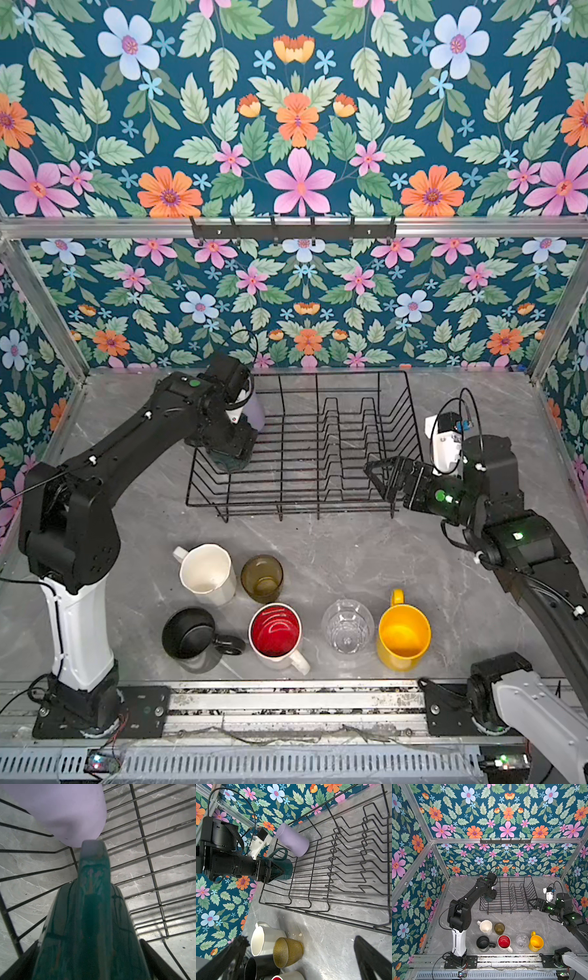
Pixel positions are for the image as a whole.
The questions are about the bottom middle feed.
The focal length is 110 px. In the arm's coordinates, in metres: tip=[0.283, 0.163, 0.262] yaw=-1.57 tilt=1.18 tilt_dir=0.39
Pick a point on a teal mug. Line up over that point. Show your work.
Teal mug: at (285, 867)
Spot straight below the gripper: (372, 946)
Error right in the picture ≈ -0.174 m
Error up in the picture ≈ 0.237 m
Picture right, in the arm's axes = (cos(yaw), sin(yaw)) = (cos(-1.57), sin(-1.57)) = (0.001, -1.000)
Picture up, in the arm's axes = (-sin(yaw), cos(yaw)) = (1.000, 0.001)
Move = error right × picture right + error up × picture up = -0.174 × (0.001, -1.000) + 0.237 × (1.000, 0.001) = (0.237, 0.174) m
New position = tip + move = (0.283, 0.163) + (0.237, 0.174) = (0.520, 0.337) m
Length of the move = √(0.237² + 0.174²) = 0.294 m
Lined up before moving (within 0.02 m)? 0.294 ≥ 0.02, so no
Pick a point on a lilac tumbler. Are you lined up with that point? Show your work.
Lilac tumbler: at (291, 840)
Spot straight below the gripper: (372, 946)
Error right in the picture ≈ -0.139 m
Error up in the picture ≈ 0.341 m
Picture right, in the arm's axes = (cos(yaw), sin(yaw)) = (cos(-1.57), sin(-1.57)) = (0.001, -1.000)
Picture up, in the arm's axes = (-sin(yaw), cos(yaw)) = (1.000, 0.001)
Move = error right × picture right + error up × picture up = -0.139 × (0.001, -1.000) + 0.341 × (1.000, 0.001) = (0.341, 0.139) m
New position = tip + move = (0.283, 0.163) + (0.341, 0.139) = (0.624, 0.302) m
Length of the move = √(0.341² + 0.139²) = 0.368 m
Lined up (within 0.02 m)? 0.368 ≥ 0.02, so no
